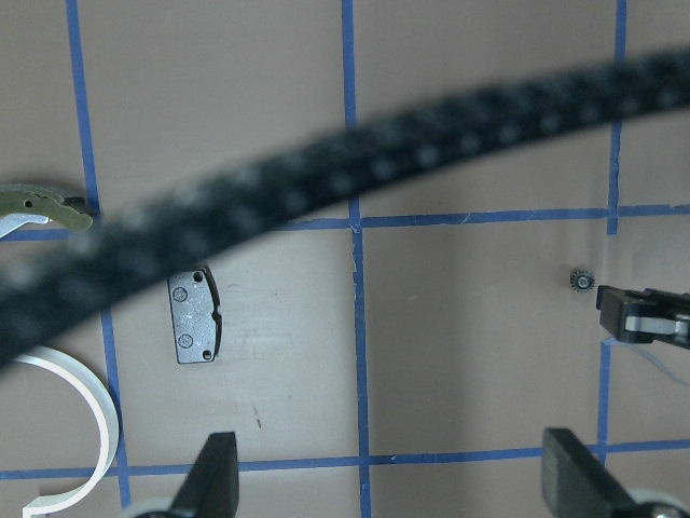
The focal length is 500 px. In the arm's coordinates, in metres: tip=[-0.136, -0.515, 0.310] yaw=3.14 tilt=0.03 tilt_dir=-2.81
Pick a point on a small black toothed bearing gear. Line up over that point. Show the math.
Small black toothed bearing gear: pixel (583, 281)
Spot straight below the gripper: (354, 287)
Offset right in the image ≈ 0.218 m
Offset up in the image ≈ 0.000 m
Image right, in the arm's axes = (cos(yaw), sin(yaw)) = (cos(3.14), sin(3.14)) = (-1.000, 0.002)
Image up, in the arm's axes = (-sin(yaw), cos(yaw)) = (-0.002, -1.000)
Move = offset right * image right + offset up * image up = 0.218 * (-1.000, 0.002) + 0.000 * (-0.002, -1.000) = (-0.218, 0.000) m
New position = tip + move = (-0.136, -0.515) + (-0.218, 0.000) = (-0.354, -0.515) m
Distance to move = sqrt((-0.218)^2 + 0.000^2) = 0.218 m
Lined up to begin with (within 0.02 m)? 0.218 >= 0.02, so no
